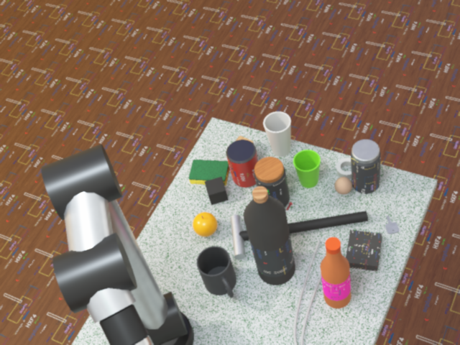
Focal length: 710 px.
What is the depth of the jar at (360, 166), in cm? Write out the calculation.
Actual size: about 6.4 cm
Endpoints: (351, 166), (379, 166)
Size in the image = 379 - 351 = 28 px
Depth = focal length * actual size / size in the image = 710 * 6.4 / 28 = 162.3 cm
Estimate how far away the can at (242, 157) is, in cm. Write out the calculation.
Actual size: about 12.2 cm
Endpoints: (238, 140), (249, 186)
Size in the image = sqrt((249 - 238)^2 + (186 - 140)^2) = 47 px
Depth = focal length * actual size / size in the image = 710 * 12.2 / 47 = 184.3 cm
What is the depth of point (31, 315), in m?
2.764
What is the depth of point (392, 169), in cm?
176.5
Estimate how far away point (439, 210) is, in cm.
275.1
